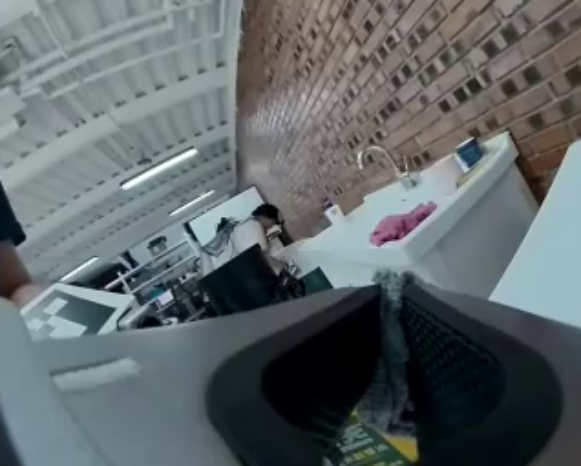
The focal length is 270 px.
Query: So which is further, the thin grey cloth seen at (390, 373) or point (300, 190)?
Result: point (300, 190)
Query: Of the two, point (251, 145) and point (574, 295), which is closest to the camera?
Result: point (574, 295)
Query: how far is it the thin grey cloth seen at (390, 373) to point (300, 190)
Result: ~2.605 m
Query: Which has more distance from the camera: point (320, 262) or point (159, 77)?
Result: point (159, 77)
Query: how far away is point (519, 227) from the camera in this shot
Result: ~0.575 m
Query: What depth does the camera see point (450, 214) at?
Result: ~0.510 m
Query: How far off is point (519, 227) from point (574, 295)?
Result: ~0.533 m
